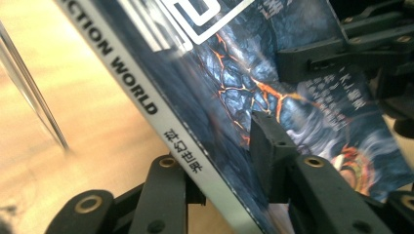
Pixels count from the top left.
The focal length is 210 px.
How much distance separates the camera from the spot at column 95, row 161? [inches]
7.4 in
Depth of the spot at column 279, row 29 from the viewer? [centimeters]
14.6 cm
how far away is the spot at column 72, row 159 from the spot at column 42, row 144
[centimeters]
3.1 cm
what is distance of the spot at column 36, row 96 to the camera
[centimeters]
14.2 cm
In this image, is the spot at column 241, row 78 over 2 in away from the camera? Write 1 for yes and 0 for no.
1
